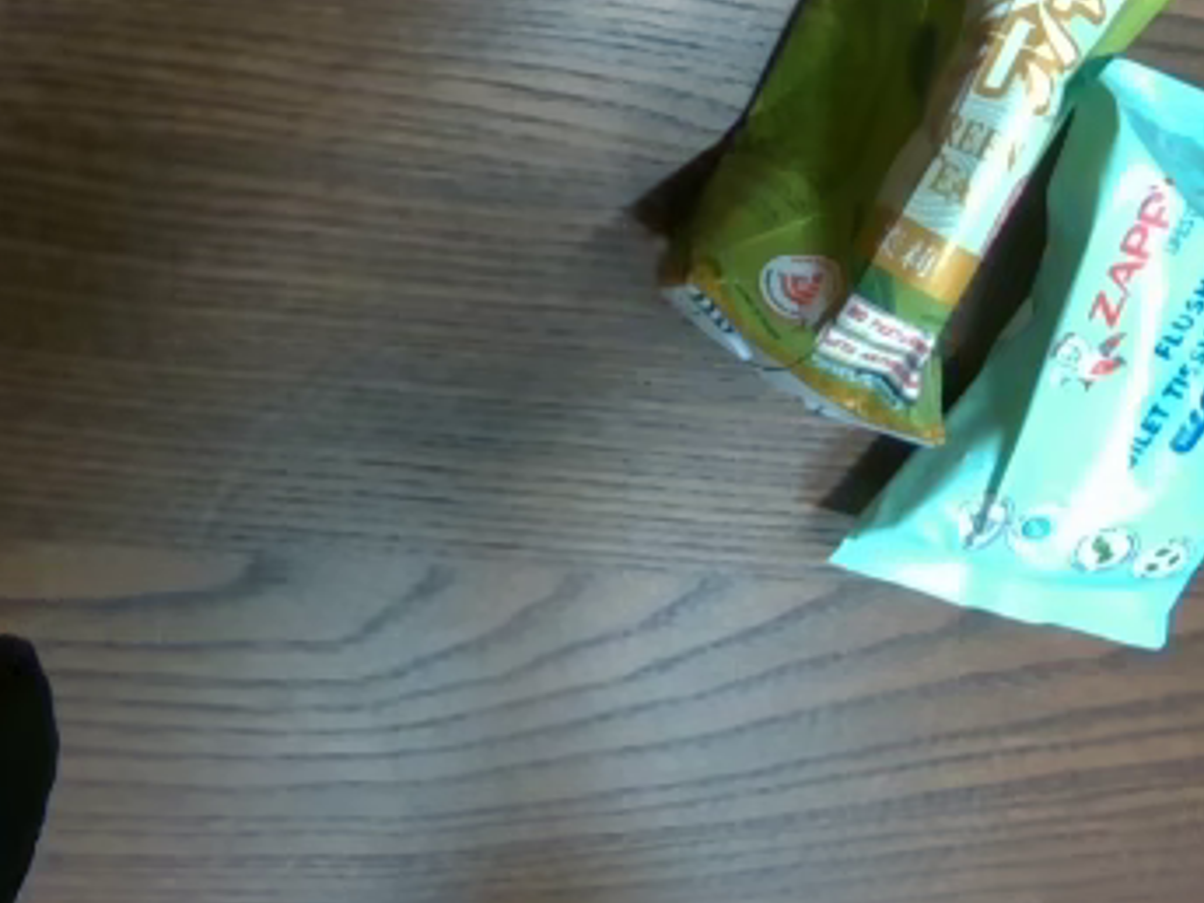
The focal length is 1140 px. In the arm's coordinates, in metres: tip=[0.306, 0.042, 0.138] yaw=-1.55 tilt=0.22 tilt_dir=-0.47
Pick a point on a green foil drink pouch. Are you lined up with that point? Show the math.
Green foil drink pouch: pixel (992, 54)
Spot straight below the gripper: (550, 278)
Error right in the picture ≈ 0.065 m
Error up in the picture ≈ 0.049 m
Picture right, in the arm's axes = (cos(yaw), sin(yaw)) = (cos(-1.55), sin(-1.55)) = (0.021, -1.000)
Picture up, in the arm's axes = (-sin(yaw), cos(yaw)) = (1.000, 0.021)
Move = error right * picture right + error up * picture up = 0.065 * (0.021, -1.000) + 0.049 * (1.000, 0.021) = (0.050, -0.064) m
Goal = tip + move = (0.306, 0.042) + (0.050, -0.064) = (0.356, -0.022) m
Distance to move = sqrt(0.050^2 + (-0.064)^2) = 0.081 m
Lined up (within 0.02 m)? 0.081 >= 0.02, so no
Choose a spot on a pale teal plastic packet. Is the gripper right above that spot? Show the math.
Pale teal plastic packet: pixel (1149, 369)
Spot straight below the gripper: (550, 278)
Error right in the picture ≈ 0.114 m
Error up in the picture ≈ -0.012 m
Picture right, in the arm's axes = (cos(yaw), sin(yaw)) = (cos(-1.55), sin(-1.55)) = (0.021, -1.000)
Picture up, in the arm's axes = (-sin(yaw), cos(yaw)) = (1.000, 0.021)
Move = error right * picture right + error up * picture up = 0.114 * (0.021, -1.000) + (-0.012) * (1.000, 0.021) = (-0.010, -0.114) m
Goal = tip + move = (0.306, 0.042) + (-0.010, -0.114) = (0.296, -0.072) m
Distance to move = sqrt((-0.010)^2 + (-0.114)^2) = 0.114 m
Lined up (within 0.02 m)? 0.114 >= 0.02, so no
